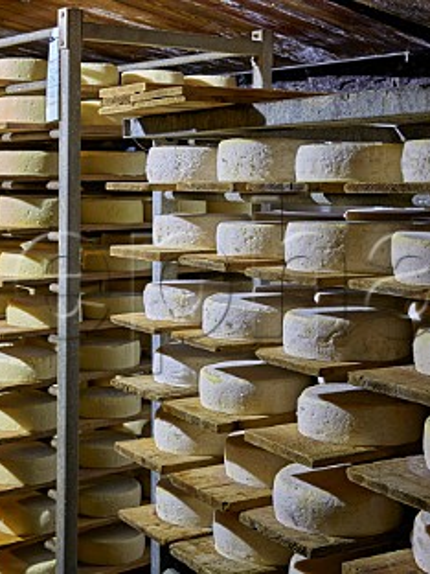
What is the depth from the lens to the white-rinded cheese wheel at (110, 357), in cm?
435.9
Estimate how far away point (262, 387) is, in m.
3.344
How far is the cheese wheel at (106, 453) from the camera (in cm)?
437.9
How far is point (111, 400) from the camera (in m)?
4.383
